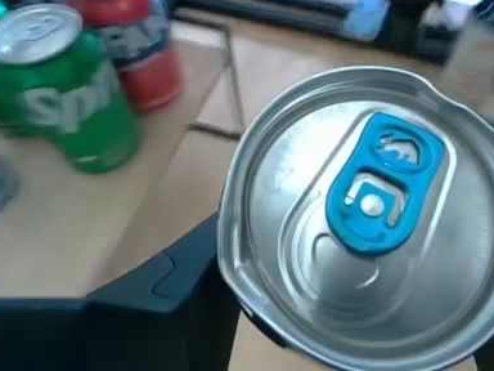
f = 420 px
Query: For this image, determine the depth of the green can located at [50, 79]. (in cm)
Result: around 25.1cm
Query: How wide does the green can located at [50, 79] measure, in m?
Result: around 0.067m
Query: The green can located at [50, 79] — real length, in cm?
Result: around 12.7cm
